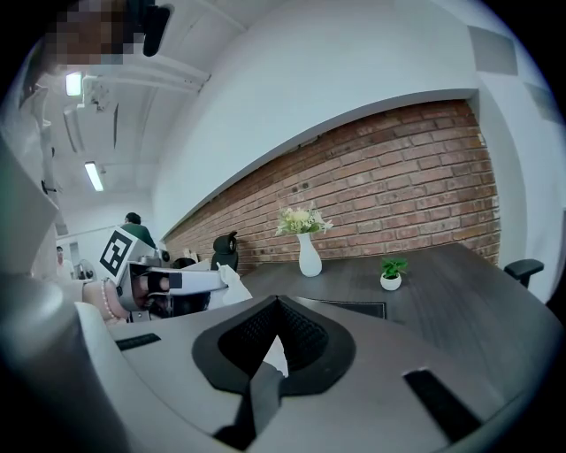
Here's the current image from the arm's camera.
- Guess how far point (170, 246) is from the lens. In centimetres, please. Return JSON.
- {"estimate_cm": 272.3}
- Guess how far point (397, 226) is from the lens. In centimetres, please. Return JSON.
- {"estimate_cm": 51.8}
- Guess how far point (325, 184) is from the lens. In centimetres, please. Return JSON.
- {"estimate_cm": 67.3}
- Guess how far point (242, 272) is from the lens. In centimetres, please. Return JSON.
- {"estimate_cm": 118.4}
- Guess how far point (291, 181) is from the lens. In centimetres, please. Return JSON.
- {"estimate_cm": 77.7}
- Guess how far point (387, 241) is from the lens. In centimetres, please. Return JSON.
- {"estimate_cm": 55.3}
